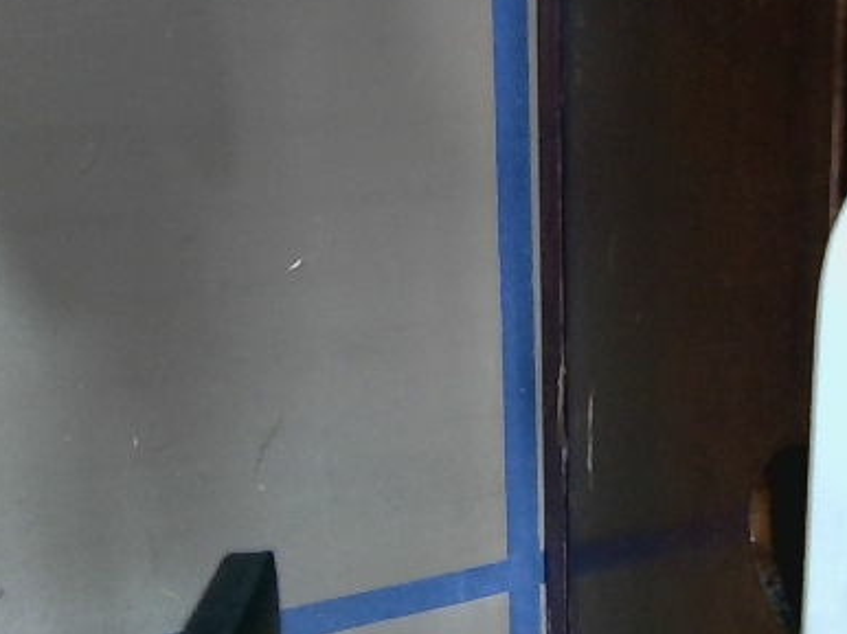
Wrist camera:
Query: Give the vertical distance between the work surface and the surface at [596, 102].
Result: 3 cm
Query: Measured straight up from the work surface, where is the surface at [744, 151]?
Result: 9 cm
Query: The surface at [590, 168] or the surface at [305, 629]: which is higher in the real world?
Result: the surface at [590, 168]
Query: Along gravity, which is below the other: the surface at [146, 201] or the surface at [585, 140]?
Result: the surface at [146, 201]
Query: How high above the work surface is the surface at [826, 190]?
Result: 11 cm
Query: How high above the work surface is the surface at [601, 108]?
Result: 3 cm
